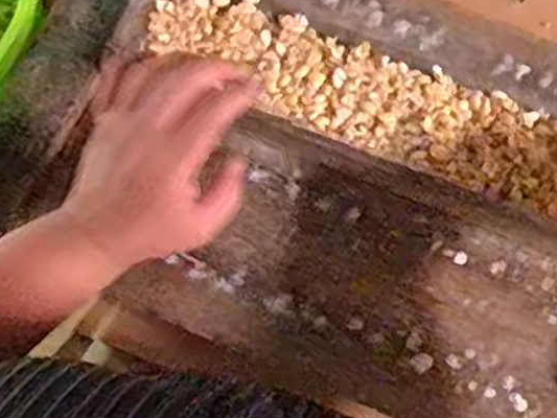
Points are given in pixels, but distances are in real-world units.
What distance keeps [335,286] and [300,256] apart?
3.2cm

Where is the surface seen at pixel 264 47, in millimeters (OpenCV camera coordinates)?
(-8, -110, 495)

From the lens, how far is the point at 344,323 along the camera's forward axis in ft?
1.583

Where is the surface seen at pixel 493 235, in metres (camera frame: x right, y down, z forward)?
(0.151, 0.018, 0.500)

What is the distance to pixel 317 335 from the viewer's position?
479 millimetres

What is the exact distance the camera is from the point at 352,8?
0.546 meters

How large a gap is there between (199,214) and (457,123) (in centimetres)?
18.4

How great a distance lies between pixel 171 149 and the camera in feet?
1.296

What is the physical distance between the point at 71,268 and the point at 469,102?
0.892ft

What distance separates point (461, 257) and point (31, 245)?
275 mm

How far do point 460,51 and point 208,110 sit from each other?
0.773ft

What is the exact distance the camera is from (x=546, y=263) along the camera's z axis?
49.4cm

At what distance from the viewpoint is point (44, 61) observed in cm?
51.1

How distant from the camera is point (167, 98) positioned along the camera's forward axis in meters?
0.391

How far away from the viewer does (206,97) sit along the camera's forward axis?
39.1 cm

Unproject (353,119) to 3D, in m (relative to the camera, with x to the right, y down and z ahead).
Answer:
(0.051, -0.060, 0.481)

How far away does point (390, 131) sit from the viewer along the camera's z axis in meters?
0.479

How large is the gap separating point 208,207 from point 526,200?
206 millimetres
